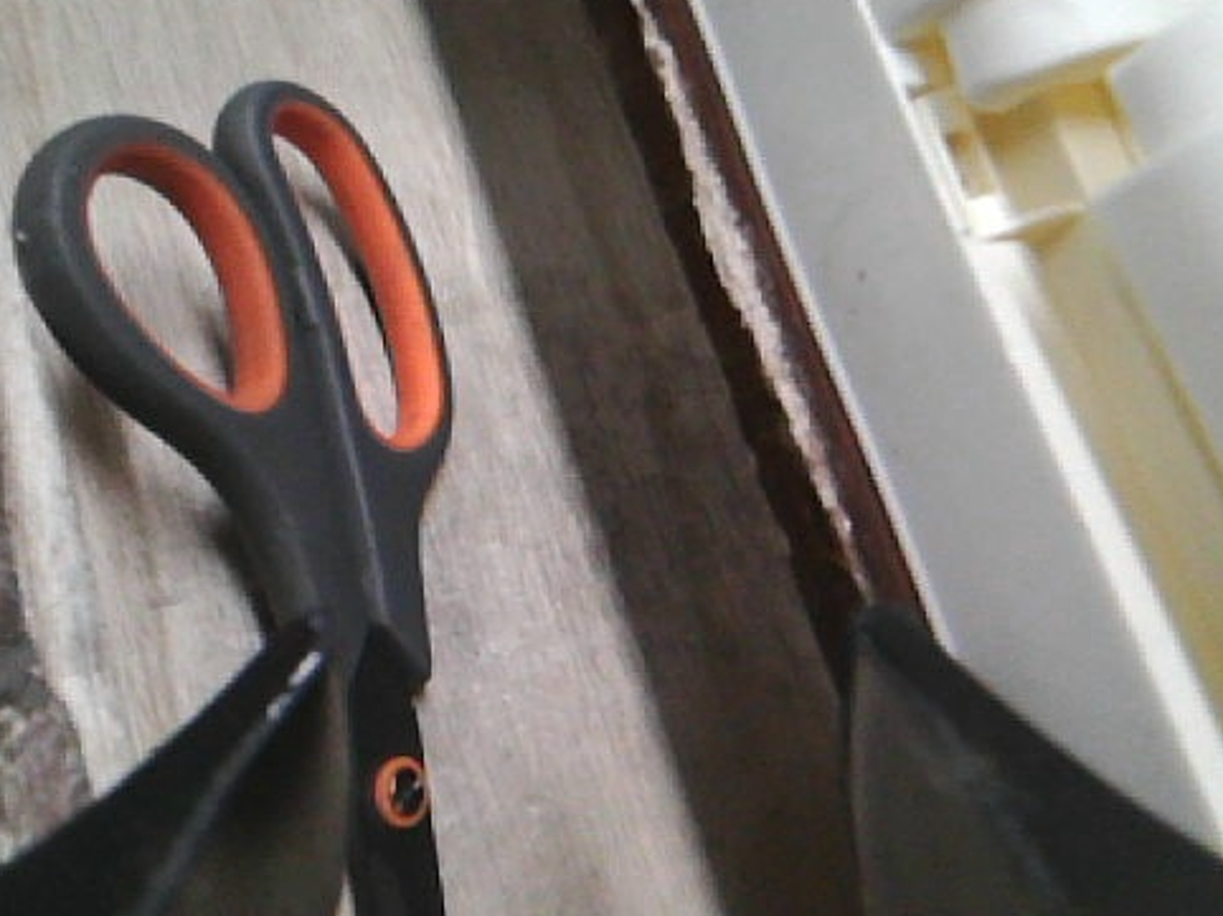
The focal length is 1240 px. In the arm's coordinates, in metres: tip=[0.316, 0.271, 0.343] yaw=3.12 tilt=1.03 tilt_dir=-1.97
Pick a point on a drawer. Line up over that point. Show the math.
Drawer: pixel (556, 620)
Going straight down, the gripper lands at: (293, 881)
Error right in the image ≈ 0.042 m
Error up in the image ≈ 0.046 m
Image right, in the arm's axes = (cos(yaw), sin(yaw)) = (cos(3.12), sin(3.12)) = (-1.000, 0.022)
Image up, in the arm's axes = (-sin(yaw), cos(yaw)) = (-0.022, -1.000)
Move = error right * image right + error up * image up = 0.042 * (-1.000, 0.022) + 0.046 * (-0.022, -1.000) = (-0.043, -0.045) m
Goal = tip + move = (0.316, 0.271) + (-0.043, -0.045) = (0.273, 0.226) m
Distance to move = sqrt((-0.043)^2 + (-0.045)^2) = 0.062 m
Lined up to begin with (within 0.02 m)? 0.062 >= 0.02, so no
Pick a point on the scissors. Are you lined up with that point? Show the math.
Scissors: pixel (313, 364)
Going straight down, the gripper lands at: (293, 881)
Error right in the image ≈ -0.015 m
Error up in the image ≈ 0.072 m
Image right, in the arm's axes = (cos(yaw), sin(yaw)) = (cos(3.12), sin(3.12)) = (-1.000, 0.022)
Image up, in the arm's axes = (-sin(yaw), cos(yaw)) = (-0.022, -1.000)
Move = error right * image right + error up * image up = -0.015 * (-1.000, 0.022) + 0.072 * (-0.022, -1.000) = (0.013, -0.072) m
Goal = tip + move = (0.316, 0.271) + (0.013, -0.072) = (0.329, 0.199) m
Distance to move = sqrt(0.013^2 + (-0.072)^2) = 0.073 m
Lined up (within 0.02 m)? 0.073 >= 0.02, so no
